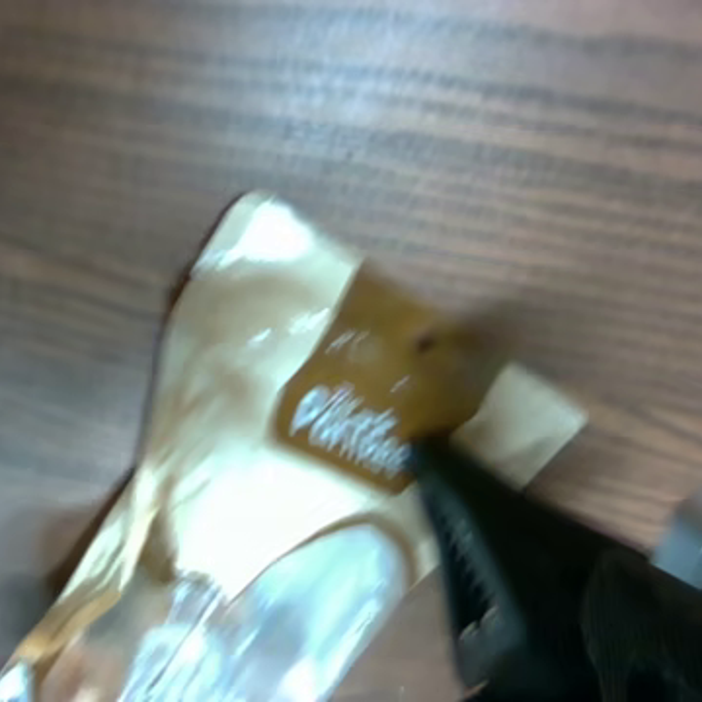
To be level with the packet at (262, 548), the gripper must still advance 0.11 meters.
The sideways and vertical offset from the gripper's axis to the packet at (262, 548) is 0.01 meters left and 0.10 meters down.
